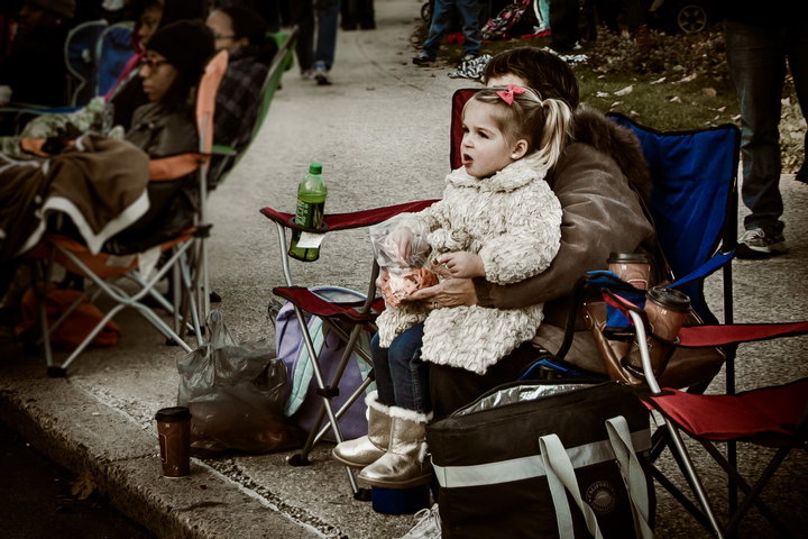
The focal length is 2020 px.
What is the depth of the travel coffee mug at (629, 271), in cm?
468.6
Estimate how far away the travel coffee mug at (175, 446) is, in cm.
581.4
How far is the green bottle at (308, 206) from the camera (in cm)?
607.3
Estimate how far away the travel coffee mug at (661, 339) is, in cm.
437.3
